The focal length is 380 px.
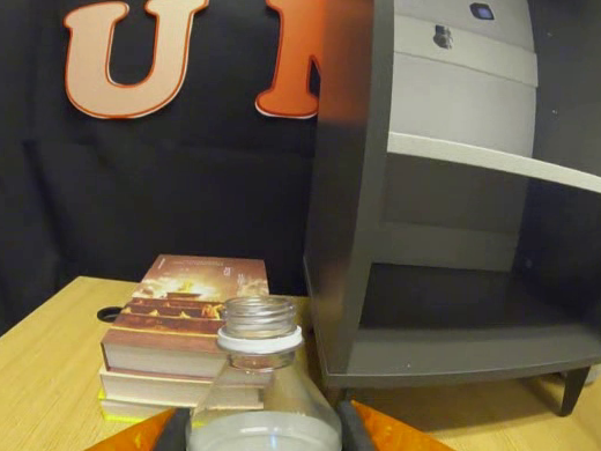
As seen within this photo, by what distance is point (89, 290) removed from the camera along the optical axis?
619mm

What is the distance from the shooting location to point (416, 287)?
481 millimetres

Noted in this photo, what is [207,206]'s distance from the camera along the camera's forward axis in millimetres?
702

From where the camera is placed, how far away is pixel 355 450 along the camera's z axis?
0.104m

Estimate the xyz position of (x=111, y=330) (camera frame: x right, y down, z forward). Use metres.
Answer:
(-0.194, 0.123, 0.332)

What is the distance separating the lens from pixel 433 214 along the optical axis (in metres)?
0.544

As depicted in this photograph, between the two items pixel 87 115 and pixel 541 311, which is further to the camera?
pixel 87 115

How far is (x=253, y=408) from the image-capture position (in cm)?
11.2

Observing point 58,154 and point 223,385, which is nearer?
point 223,385

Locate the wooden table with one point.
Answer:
[9, 404]

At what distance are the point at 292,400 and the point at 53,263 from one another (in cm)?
91.0

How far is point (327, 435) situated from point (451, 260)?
51.2 centimetres

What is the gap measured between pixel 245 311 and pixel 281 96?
1.964 feet

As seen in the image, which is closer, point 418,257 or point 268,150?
point 418,257

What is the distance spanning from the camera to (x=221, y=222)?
71.2cm

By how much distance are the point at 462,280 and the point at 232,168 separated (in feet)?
1.517

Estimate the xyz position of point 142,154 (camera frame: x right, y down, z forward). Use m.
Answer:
(-0.308, -0.164, 0.670)

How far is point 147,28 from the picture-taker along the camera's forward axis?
61.6cm

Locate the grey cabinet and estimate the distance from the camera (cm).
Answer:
(450, 170), 52.9 cm
